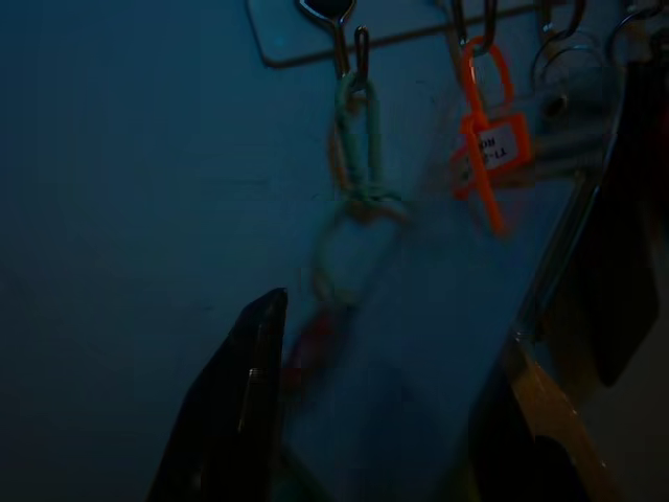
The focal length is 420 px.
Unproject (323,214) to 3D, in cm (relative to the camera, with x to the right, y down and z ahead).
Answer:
(-0.4, -1.2, 14.0)

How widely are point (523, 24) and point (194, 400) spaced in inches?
6.34

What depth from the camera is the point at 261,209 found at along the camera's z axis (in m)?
0.136

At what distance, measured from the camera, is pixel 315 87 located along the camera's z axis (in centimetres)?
13.7

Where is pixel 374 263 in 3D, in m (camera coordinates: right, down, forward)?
(0.014, 0.004, 0.142)

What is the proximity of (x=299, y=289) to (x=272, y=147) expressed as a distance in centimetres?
4.7

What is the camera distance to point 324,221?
141mm

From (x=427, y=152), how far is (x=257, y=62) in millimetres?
63

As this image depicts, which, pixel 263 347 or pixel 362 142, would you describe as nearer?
pixel 263 347

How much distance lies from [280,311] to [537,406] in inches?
2.25

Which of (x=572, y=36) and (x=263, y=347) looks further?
(x=572, y=36)

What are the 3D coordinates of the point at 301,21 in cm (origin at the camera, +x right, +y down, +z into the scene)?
(-1.1, -7.4, 13.4)

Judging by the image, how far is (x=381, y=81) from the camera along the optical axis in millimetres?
142

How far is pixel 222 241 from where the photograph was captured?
5.27 inches

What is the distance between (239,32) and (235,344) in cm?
10.0

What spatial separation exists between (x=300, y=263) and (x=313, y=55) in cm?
6.8

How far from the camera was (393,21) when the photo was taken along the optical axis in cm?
14.2

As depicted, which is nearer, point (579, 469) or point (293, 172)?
point (579, 469)

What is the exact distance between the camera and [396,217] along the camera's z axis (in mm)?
143

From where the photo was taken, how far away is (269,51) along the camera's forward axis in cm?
13.3

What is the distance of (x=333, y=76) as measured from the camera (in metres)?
0.138
